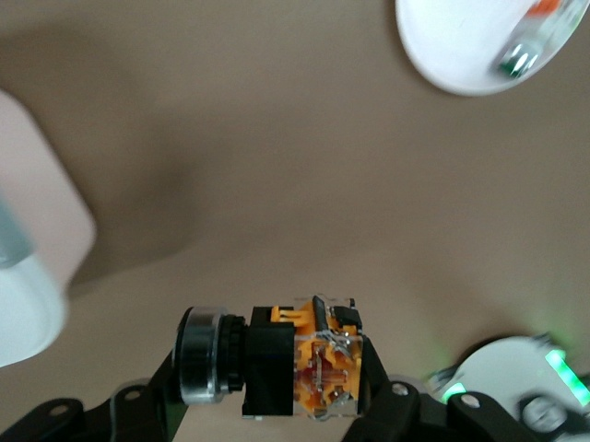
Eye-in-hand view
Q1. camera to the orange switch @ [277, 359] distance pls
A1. It's roughly 12.5 cm from the lens.

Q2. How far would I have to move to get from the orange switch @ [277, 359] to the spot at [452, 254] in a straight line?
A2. Best guess: 40.1 cm.

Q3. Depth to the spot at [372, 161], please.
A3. Depth: 40.1 cm.

